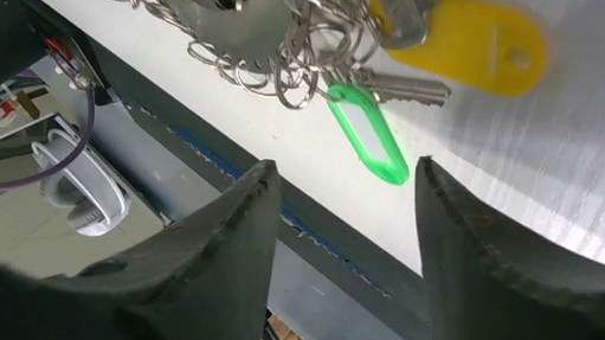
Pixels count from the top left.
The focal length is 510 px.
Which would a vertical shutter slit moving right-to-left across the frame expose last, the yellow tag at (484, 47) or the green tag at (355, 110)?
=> the green tag
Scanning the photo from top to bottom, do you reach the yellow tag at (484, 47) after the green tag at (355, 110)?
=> no
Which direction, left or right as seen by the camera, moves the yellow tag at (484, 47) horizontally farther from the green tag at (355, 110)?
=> right
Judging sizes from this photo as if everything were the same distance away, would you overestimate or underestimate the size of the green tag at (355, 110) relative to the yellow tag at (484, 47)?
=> underestimate
